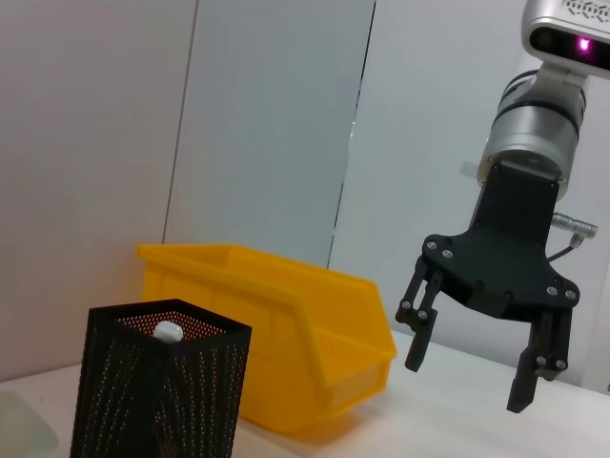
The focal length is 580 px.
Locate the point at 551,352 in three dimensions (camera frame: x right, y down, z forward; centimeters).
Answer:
(14.3, 6.9, 33.2)

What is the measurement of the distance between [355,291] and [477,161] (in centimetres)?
40.3

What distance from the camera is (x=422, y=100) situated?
90.2cm

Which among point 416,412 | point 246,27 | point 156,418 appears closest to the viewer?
point 156,418

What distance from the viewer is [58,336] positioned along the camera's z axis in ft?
1.737

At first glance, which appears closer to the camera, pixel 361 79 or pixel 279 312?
pixel 279 312

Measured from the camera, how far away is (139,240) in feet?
1.937

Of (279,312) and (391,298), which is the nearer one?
(279,312)

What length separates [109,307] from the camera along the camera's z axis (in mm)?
365

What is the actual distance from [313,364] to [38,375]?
0.250m

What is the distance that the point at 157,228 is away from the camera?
1.996 ft

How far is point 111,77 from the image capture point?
0.523 meters

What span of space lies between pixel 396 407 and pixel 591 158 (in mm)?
465

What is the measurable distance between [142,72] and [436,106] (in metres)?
0.497

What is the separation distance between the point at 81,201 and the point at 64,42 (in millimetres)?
135

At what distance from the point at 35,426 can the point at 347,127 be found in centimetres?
71.1

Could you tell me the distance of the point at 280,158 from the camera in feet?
2.573

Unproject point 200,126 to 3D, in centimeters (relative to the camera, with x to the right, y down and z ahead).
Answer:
(-10.7, -11.5, 63.4)

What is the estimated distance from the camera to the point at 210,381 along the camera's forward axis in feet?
1.134

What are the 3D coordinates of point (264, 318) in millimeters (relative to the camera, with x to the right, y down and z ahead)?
(-28, 70, 469)

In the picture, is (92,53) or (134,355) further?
(92,53)

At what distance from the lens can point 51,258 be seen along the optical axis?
50.7cm

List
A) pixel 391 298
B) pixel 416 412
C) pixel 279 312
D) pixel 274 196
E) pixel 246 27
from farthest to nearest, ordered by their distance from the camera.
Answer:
pixel 391 298
pixel 274 196
pixel 246 27
pixel 416 412
pixel 279 312
